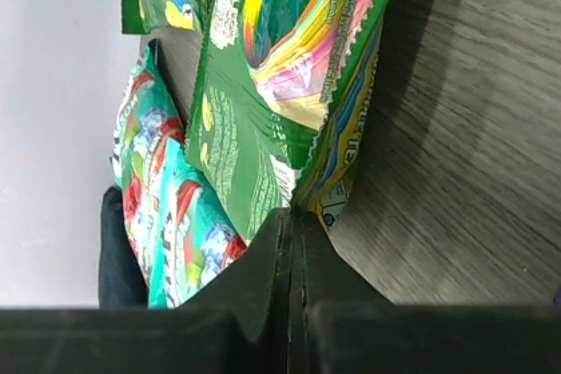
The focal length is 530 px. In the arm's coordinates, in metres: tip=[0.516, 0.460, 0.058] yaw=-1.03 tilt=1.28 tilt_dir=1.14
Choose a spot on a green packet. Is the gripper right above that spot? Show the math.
Green packet: pixel (281, 58)
Spot straight below the gripper: (389, 213)
Gap right in the image ≈ 0.003 m
Gap up in the image ≈ 0.045 m
Image right, in the arm's axes = (cos(yaw), sin(yaw)) = (cos(-1.03), sin(-1.03)) = (0.515, -0.857)
Image up, in the arm's axes = (-sin(yaw), cos(yaw)) = (0.857, 0.515)
Move = gap right · image right + gap up · image up = 0.003 · (0.515, -0.857) + 0.045 · (0.857, 0.515) = (0.040, 0.021) m
Goal = tip + move = (0.516, 0.460) + (0.040, 0.021) = (0.556, 0.481) m
Distance to move = √(0.040² + 0.021²) = 0.045 m
Lined up (within 0.02 m)? 0.045 ≥ 0.02, so no
